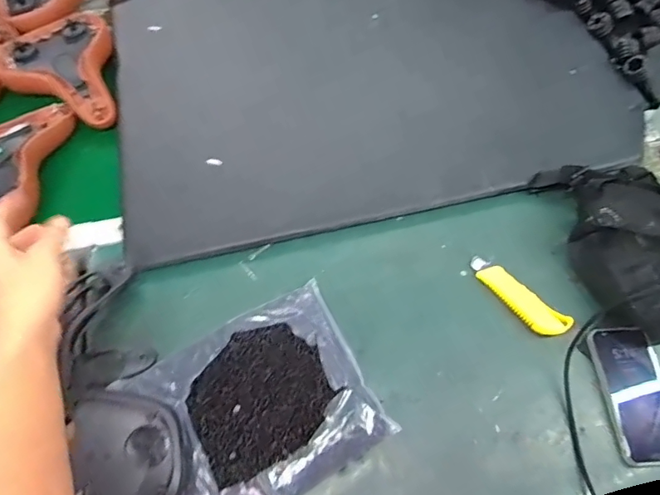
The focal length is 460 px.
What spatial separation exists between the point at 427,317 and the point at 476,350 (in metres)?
0.077

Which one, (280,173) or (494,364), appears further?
(280,173)

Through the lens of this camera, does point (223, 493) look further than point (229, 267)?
No

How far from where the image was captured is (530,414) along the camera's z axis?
578mm

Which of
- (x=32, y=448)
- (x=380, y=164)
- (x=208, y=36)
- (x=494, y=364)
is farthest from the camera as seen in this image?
(x=208, y=36)

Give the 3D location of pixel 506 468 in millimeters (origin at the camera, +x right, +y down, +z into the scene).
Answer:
(211, 264, 551)

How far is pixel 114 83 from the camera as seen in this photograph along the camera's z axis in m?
0.802

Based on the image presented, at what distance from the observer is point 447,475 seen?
0.548 meters

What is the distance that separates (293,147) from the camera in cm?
72.6

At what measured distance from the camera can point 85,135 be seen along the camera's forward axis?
30.45 inches

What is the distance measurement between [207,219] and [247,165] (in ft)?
0.351

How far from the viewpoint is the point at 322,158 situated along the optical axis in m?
0.712

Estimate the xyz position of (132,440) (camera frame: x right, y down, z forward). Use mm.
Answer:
(-213, 208, 503)

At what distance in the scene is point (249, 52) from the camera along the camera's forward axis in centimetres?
88.4

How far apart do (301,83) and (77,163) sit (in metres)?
0.395

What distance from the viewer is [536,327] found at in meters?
0.616

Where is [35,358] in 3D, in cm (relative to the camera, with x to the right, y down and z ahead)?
(-24.2, 9.1, 38.4)

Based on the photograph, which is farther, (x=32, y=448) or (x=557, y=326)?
(x=557, y=326)

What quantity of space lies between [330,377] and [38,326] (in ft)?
1.020

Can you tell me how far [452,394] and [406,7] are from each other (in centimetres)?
71.2

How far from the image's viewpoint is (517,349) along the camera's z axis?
61.1cm

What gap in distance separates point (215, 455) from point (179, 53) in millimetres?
700

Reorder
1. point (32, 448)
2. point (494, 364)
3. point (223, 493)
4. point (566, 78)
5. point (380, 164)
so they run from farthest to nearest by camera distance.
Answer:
point (566, 78), point (380, 164), point (494, 364), point (223, 493), point (32, 448)
